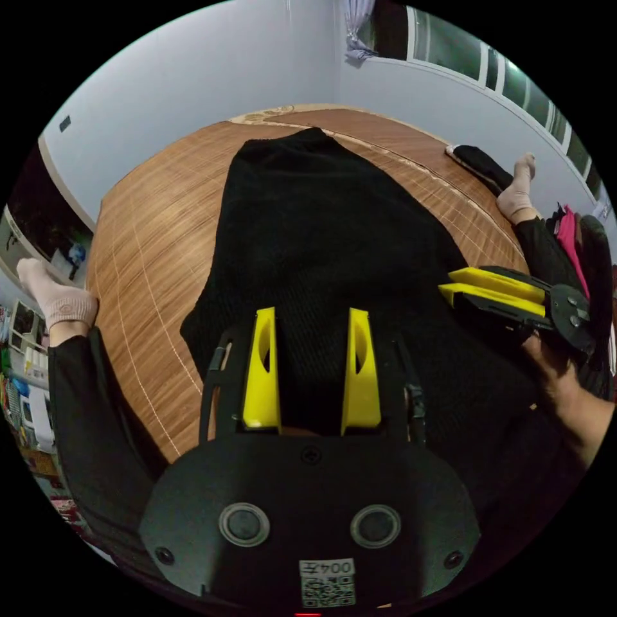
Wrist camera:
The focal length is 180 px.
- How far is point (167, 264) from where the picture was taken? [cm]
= 24.7
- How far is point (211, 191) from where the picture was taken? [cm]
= 32.0
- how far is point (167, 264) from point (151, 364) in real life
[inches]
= 6.6
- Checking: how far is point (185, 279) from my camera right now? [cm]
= 23.4
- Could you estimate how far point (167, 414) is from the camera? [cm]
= 16.5
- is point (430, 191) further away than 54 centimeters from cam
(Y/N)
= N.
